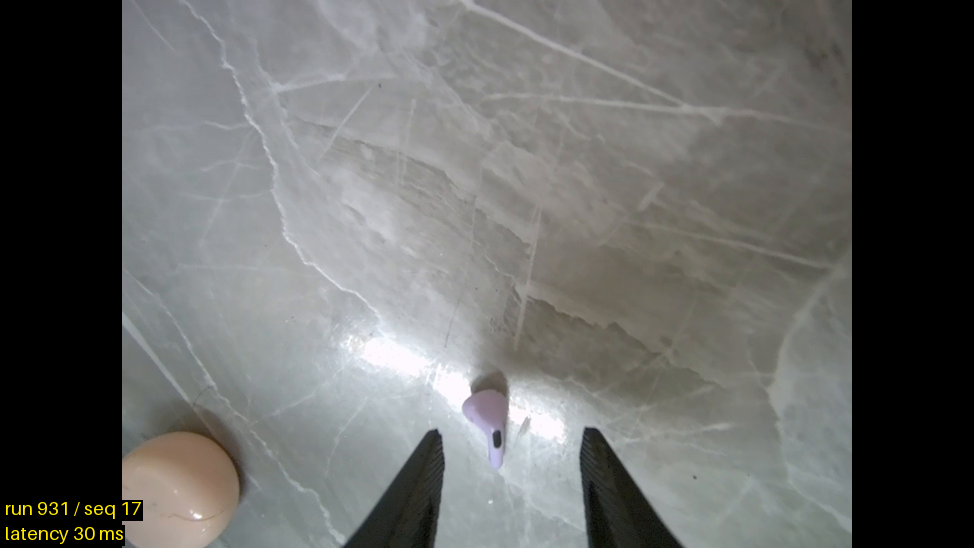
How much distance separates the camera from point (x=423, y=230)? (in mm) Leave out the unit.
118
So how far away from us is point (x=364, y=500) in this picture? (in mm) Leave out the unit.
143
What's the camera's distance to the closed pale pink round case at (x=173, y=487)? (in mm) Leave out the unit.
132
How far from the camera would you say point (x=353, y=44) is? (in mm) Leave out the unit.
111
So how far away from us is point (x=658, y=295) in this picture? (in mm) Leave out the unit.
107
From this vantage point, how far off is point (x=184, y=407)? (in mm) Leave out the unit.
151
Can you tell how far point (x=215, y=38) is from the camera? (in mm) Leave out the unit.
119
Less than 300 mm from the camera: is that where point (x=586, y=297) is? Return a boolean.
True
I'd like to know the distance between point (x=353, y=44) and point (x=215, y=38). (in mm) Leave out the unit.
54
